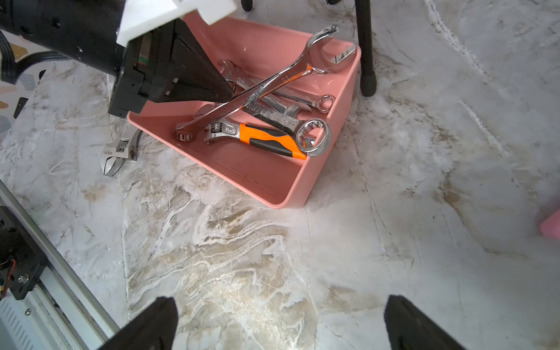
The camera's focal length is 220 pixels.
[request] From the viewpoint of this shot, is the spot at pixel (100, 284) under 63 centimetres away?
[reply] Yes
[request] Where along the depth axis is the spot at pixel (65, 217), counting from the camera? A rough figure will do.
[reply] 39 centimetres
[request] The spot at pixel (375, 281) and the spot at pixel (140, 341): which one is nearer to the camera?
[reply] The spot at pixel (140, 341)
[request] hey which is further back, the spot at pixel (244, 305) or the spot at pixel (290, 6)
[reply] The spot at pixel (290, 6)
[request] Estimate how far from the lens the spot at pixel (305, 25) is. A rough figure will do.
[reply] 33 centimetres
